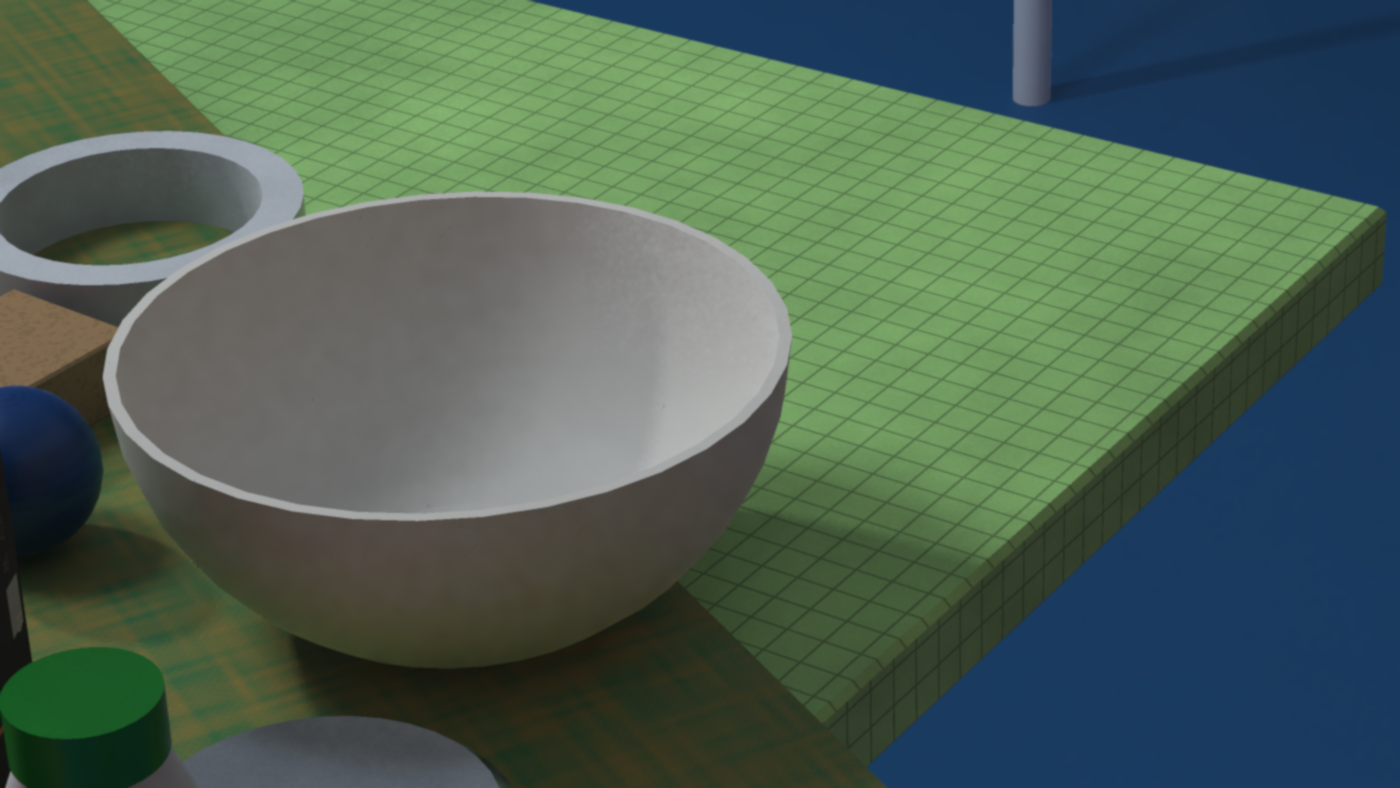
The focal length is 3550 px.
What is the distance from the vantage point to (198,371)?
0.883 metres

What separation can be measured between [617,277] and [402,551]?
152 millimetres

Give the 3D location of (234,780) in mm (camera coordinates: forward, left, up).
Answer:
(746, 98, -81)

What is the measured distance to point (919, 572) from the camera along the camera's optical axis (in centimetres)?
87.8

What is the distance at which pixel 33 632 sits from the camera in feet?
2.832

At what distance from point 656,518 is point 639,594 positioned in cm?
2.8

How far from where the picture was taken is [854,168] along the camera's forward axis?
1.080 meters

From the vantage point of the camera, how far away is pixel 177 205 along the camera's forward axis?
3.464 feet

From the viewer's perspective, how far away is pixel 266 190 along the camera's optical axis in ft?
3.346

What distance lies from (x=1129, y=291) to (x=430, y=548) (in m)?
0.298

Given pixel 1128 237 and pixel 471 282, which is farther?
pixel 1128 237

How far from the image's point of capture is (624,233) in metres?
0.903

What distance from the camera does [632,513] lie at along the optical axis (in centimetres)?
78.8

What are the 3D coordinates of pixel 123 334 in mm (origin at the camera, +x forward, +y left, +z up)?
(851, 138, 14)

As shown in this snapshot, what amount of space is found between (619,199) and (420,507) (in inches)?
7.62

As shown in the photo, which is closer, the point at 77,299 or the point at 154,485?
the point at 154,485

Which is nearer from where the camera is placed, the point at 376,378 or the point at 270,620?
the point at 270,620
